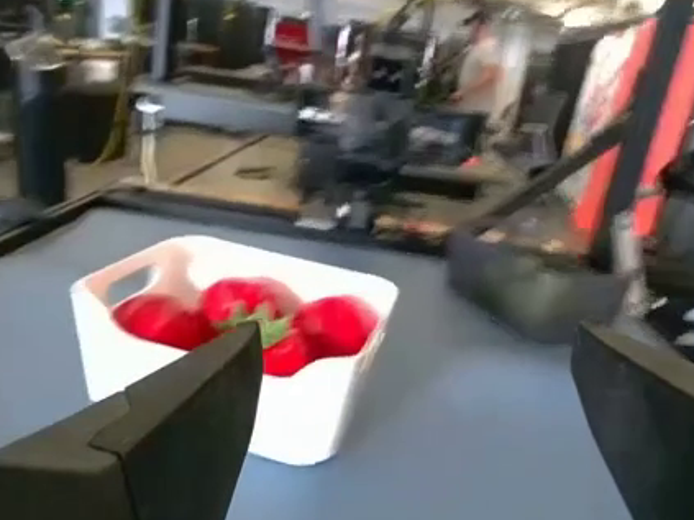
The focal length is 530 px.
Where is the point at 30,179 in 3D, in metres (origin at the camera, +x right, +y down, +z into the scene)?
(-0.905, -0.231, 1.552)

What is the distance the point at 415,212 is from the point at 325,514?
75.9 centimetres

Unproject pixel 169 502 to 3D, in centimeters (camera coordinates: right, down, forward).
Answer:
(-2.3, 3.2, 7.0)

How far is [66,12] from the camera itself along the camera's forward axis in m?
4.267

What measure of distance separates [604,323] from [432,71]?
34.4 cm

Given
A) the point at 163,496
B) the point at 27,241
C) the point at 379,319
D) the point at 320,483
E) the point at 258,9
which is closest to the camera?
the point at 163,496

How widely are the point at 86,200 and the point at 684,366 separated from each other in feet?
2.566

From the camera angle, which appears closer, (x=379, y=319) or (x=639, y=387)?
(x=639, y=387)

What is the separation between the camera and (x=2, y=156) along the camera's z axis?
3850mm

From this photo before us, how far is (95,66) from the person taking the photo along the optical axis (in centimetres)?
443.2

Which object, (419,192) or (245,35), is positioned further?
(245,35)

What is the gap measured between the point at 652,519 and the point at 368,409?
32.3 cm

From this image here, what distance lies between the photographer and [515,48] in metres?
4.543

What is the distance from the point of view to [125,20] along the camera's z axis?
14.449 feet

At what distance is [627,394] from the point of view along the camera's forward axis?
84 millimetres

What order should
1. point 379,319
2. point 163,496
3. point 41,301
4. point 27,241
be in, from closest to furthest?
point 163,496, point 379,319, point 41,301, point 27,241

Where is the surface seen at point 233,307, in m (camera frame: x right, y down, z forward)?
(-0.083, 0.035, 0.395)

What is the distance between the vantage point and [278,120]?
1.111 meters

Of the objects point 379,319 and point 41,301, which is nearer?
point 379,319

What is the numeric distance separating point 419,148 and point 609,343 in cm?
52.0

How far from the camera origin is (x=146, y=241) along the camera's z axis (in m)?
0.659

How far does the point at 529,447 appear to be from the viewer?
0.374 meters

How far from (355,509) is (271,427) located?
0.068m
